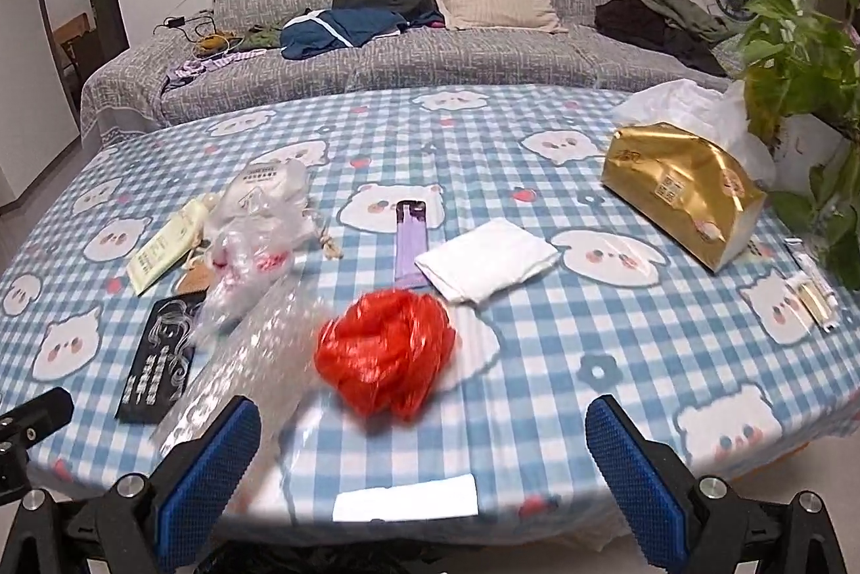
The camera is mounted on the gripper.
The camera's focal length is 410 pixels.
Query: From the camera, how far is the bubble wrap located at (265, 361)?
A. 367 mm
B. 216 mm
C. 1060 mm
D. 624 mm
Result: B
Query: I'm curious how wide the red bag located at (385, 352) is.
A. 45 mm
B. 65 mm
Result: B
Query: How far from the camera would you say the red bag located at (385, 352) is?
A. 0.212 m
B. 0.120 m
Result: A
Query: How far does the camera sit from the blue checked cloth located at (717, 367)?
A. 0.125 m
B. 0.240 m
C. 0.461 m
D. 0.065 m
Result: B
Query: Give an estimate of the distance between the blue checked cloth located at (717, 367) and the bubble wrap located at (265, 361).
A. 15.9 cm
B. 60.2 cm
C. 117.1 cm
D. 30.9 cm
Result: D
